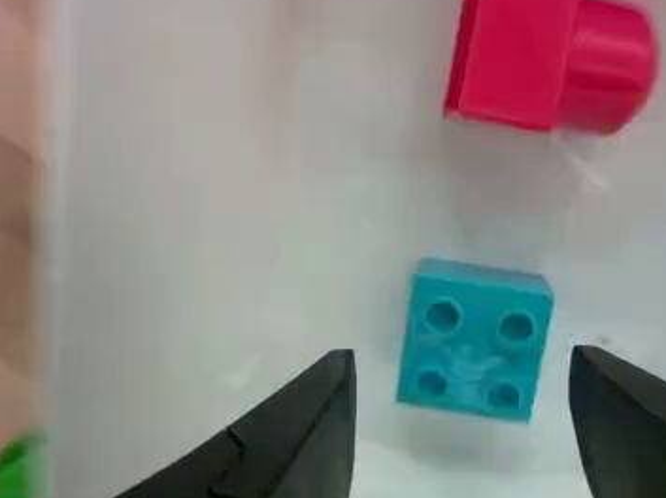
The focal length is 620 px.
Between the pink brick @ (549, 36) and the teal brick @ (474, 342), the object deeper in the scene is the teal brick.
